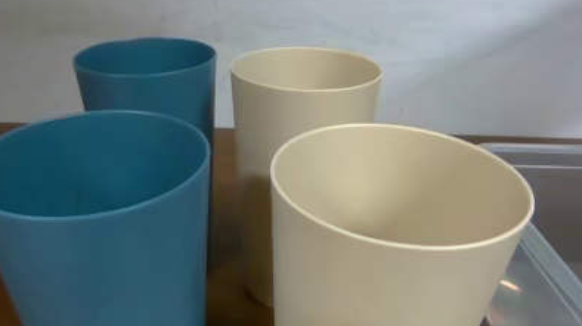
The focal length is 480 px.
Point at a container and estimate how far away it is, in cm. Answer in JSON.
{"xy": [578, 307], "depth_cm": 22.0}
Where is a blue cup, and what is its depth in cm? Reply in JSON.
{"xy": [86, 186], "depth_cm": 23.0}
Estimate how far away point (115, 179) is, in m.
0.233
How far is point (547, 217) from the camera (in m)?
0.361
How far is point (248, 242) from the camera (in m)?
0.337
